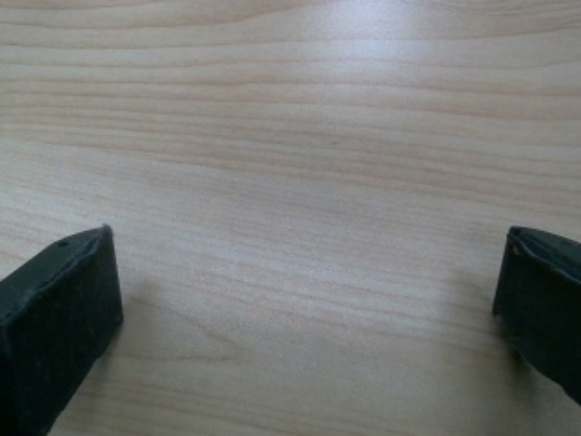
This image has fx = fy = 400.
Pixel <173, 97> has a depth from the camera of 12.8 centimeters.
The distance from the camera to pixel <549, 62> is 14.0 centimeters.
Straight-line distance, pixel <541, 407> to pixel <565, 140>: 8.0 centimeters.
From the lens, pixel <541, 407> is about 9.0 centimeters away.
